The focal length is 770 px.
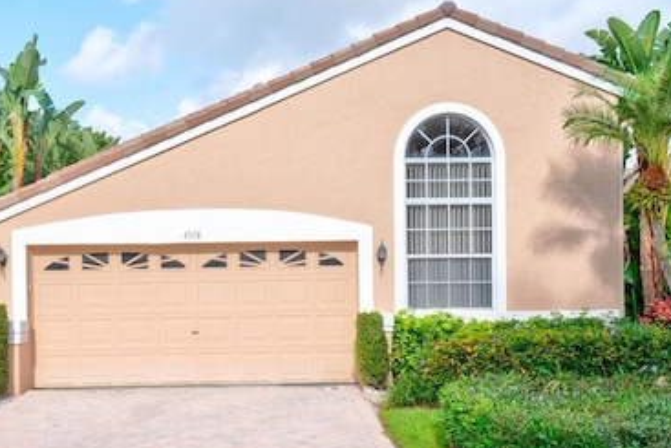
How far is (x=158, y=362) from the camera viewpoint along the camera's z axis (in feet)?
39.5

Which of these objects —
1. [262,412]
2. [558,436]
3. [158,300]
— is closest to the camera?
[558,436]

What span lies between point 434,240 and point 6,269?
6664 millimetres

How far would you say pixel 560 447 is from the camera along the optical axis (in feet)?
20.6

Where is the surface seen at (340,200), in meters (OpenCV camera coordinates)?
(0.07, -0.36, 12.14)

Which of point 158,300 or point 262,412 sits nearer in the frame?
point 262,412

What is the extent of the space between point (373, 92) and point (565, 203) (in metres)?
3.42

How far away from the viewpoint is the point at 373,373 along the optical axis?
11464 mm

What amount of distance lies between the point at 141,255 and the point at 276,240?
2.16 metres

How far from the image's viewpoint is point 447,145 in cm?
1241

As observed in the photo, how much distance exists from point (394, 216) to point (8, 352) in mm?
6222

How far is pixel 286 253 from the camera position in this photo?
1223cm

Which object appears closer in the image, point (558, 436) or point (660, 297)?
point (558, 436)

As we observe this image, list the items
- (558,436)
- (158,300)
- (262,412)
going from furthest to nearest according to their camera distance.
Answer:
(158,300), (262,412), (558,436)

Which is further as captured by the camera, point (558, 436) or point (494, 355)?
point (494, 355)

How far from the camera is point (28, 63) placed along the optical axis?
18654mm

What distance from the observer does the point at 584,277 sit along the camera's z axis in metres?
12.1

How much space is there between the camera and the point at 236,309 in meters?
12.1

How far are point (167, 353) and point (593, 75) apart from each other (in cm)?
783

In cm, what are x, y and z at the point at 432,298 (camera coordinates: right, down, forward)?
(152, 119, 1227)

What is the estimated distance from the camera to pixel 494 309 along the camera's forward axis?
39.6 ft

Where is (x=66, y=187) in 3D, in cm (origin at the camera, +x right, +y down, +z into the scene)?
(-415, -56, 1180)

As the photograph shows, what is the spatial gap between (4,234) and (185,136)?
3.19 meters
